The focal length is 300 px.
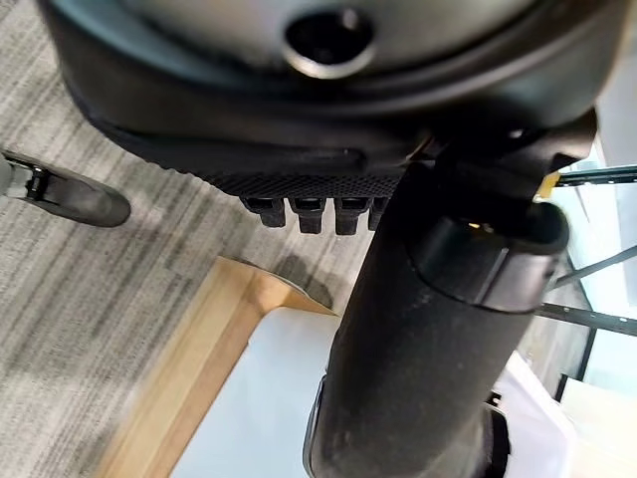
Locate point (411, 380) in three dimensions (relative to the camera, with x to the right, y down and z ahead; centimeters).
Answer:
(1.8, 2.9, 7.0)

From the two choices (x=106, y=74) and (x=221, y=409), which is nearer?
(x=106, y=74)

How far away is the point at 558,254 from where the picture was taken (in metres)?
0.06

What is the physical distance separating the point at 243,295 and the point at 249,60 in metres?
0.42

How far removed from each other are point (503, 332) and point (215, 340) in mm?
430

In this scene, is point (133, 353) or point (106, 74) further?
point (133, 353)

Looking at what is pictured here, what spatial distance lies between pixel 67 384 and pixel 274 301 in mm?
345

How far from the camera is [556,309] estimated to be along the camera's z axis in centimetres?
78.6

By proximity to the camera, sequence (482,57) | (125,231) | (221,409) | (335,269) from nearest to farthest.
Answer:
(482,57) < (221,409) < (125,231) < (335,269)

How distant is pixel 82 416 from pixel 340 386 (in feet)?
1.93

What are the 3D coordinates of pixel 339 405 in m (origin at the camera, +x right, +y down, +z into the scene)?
(0.002, 0.041, 0.082)

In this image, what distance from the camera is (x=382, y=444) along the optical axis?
80mm

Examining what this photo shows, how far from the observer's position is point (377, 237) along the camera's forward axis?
0.222ft

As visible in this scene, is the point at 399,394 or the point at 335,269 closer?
the point at 399,394

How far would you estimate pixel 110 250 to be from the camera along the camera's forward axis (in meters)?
0.46

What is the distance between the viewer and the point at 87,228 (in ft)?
1.44

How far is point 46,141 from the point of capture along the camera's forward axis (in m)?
0.40

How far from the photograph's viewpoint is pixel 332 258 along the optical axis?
0.69 metres

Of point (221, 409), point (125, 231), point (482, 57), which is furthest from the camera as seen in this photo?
point (125, 231)

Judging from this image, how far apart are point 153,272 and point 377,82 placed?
54.0 cm

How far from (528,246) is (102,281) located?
1.838 ft

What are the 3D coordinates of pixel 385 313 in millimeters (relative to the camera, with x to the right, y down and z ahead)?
(12, 13, 66)

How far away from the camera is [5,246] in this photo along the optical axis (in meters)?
0.39
